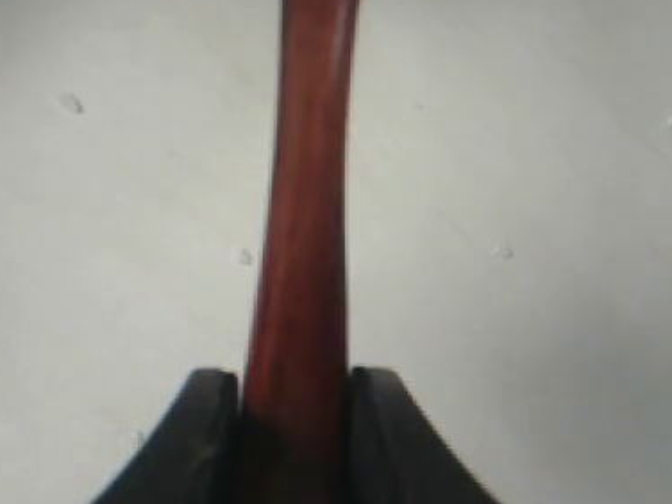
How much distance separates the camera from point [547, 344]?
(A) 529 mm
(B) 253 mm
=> (B) 253 mm
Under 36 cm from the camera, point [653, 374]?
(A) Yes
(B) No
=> (A) Yes
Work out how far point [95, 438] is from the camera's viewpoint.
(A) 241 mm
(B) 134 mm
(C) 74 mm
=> (A) 241 mm
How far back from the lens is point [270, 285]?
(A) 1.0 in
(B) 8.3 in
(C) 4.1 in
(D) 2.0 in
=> (C) 4.1 in
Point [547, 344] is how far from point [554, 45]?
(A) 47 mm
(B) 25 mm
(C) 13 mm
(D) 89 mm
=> (D) 89 mm
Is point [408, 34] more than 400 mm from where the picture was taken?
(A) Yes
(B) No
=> (B) No
